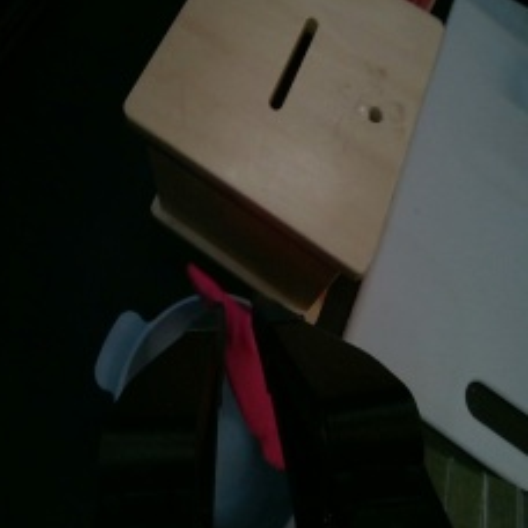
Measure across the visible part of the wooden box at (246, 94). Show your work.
Real span ≈ 16.1 cm
Edges: (162, 44), (395, 182)
Span in the image = √((395 − 162)² + (182 − 44)²) = 271 px
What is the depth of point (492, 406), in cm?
28.4
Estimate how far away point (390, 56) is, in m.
0.238
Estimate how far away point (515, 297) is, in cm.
30.9
